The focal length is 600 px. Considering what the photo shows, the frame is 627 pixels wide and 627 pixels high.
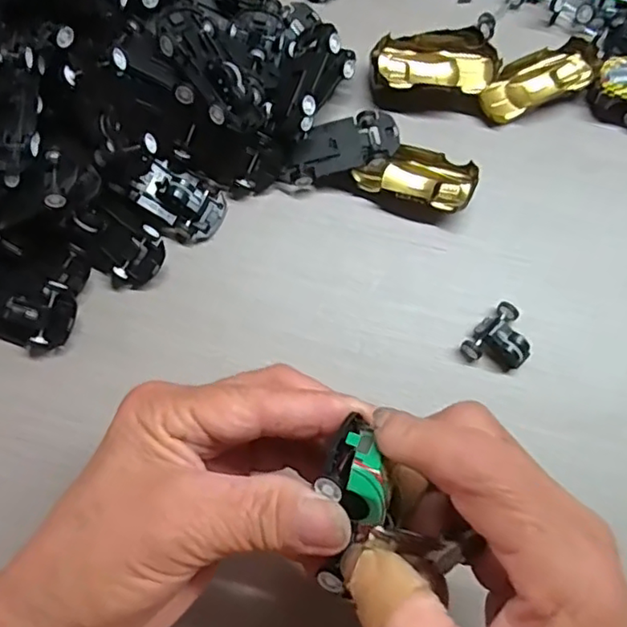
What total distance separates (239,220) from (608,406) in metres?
0.20

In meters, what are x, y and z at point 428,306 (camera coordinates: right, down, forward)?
(0.057, -0.004, 0.301)

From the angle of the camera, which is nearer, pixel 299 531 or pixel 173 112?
pixel 299 531

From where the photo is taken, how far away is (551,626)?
0.530ft

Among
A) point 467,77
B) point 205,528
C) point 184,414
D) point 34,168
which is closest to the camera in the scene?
point 205,528

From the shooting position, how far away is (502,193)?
0.32 meters

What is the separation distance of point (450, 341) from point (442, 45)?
0.535 ft

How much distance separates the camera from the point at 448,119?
33.3 cm

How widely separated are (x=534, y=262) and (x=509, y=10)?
161mm

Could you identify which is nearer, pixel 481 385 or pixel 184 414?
pixel 184 414

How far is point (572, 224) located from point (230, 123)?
183mm

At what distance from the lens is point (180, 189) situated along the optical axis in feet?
0.95

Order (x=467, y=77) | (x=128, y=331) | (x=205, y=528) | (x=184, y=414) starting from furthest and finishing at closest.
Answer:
(x=467, y=77), (x=128, y=331), (x=184, y=414), (x=205, y=528)

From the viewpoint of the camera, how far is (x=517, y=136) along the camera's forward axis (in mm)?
329

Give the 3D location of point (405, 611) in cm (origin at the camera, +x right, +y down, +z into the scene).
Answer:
(2.5, 8.2, 17.2)

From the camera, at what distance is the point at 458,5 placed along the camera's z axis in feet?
1.16

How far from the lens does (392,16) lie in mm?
352

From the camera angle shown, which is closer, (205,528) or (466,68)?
(205,528)

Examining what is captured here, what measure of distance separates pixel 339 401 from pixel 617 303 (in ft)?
0.59

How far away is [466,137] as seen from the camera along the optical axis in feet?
1.08

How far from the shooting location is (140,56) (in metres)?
0.27

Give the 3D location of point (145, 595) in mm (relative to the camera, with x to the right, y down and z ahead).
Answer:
(-50, 83, 179)
